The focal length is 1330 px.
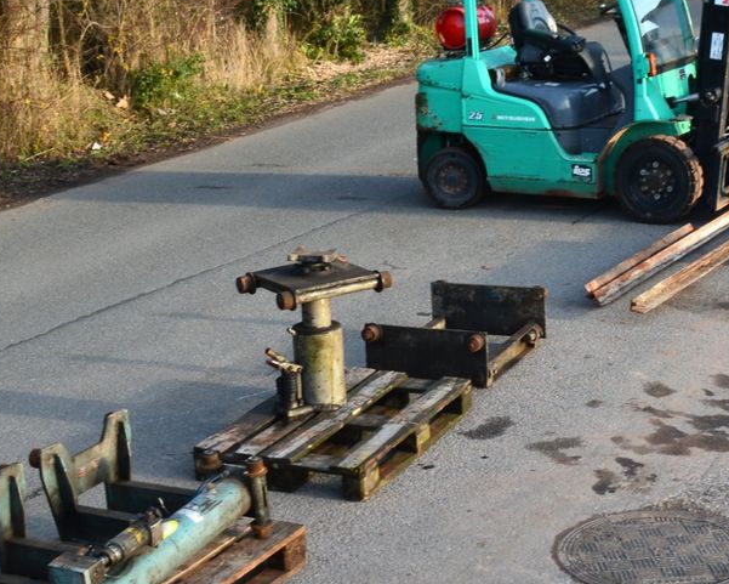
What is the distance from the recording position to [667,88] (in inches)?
407

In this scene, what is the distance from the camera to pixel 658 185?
10.1 m

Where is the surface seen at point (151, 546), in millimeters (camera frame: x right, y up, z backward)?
(-796, -949, -4967)

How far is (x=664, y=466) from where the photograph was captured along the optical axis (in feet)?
20.7

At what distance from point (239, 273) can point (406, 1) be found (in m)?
12.7

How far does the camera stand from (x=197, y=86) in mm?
16758

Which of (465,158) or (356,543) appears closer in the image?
(356,543)

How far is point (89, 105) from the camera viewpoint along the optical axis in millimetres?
15265

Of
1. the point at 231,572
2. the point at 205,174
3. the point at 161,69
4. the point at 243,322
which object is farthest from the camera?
the point at 161,69

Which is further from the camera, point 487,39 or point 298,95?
point 298,95

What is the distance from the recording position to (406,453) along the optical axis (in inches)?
257

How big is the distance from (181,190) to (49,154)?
7.43 feet

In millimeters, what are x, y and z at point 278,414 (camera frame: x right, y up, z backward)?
(-432, -614, -6674)

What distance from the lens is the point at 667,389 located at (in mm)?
7274

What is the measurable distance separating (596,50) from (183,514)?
6.88 meters

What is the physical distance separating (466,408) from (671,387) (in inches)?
46.8

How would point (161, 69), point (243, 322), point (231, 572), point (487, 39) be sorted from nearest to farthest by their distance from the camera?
point (231, 572), point (243, 322), point (487, 39), point (161, 69)

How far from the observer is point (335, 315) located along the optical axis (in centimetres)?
879

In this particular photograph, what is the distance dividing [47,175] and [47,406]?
6.44 metres

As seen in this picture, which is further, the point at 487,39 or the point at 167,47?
the point at 167,47

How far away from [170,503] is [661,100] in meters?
6.05

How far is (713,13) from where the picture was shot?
33.1 ft

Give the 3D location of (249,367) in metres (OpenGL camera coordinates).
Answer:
(-0.68, -0.45, -7.90)
